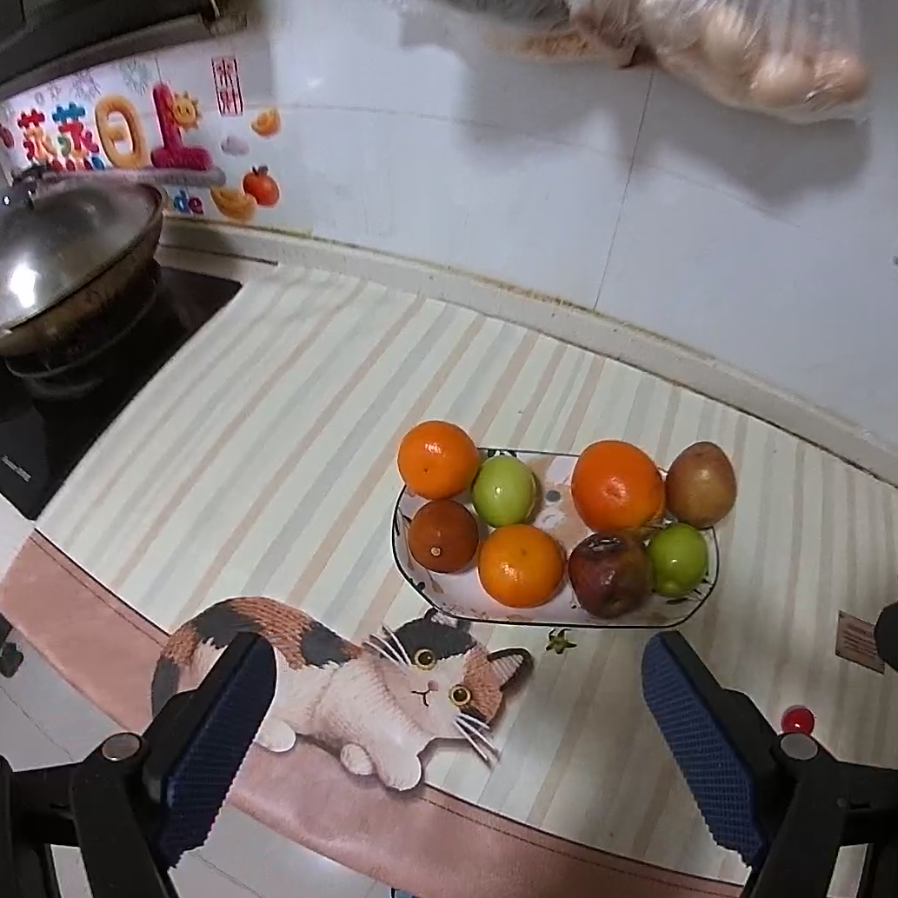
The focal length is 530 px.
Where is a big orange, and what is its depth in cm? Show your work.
Position in the image: (440, 462)
Endpoints: (417, 424), (456, 494)
Apparent size = sqrt((456 - 417)^2 + (494 - 424)^2) = 80 px
True size: about 6.1 cm
Depth = focal length * true size / apparent size = 530 * 6.1 / 80 = 40.4 cm
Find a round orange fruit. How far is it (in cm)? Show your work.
Position in the image: (618, 485)
Endpoints: (571, 485), (664, 485)
Apparent size = 664 - 571 = 93 px
True size: about 7.4 cm
Depth = focal length * true size / apparent size = 530 * 7.4 / 93 = 42.2 cm
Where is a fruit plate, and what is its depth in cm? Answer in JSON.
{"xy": [459, 595], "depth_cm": 40.2}
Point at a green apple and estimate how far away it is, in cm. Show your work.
Position in the image: (502, 489)
Endpoints: (472, 491), (536, 491)
Apparent size = 536 - 472 = 64 px
True size: about 5.1 cm
Depth = focal length * true size / apparent size = 530 * 5.1 / 64 = 42.2 cm
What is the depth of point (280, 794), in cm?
32.4
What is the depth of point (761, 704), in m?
0.37
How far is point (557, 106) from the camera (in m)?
0.38
